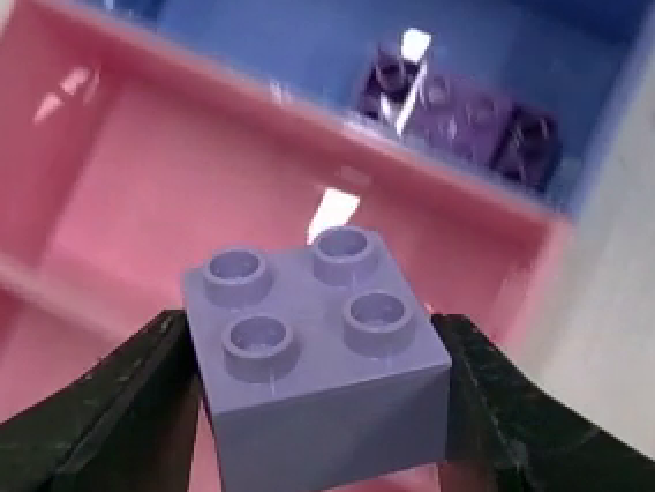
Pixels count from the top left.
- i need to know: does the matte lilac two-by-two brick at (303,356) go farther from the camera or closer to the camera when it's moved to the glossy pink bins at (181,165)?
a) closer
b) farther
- b
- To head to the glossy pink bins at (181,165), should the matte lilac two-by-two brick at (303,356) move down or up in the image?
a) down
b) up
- b
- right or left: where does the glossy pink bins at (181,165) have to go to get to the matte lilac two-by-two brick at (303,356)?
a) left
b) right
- b
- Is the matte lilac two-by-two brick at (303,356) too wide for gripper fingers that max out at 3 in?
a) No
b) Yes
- a
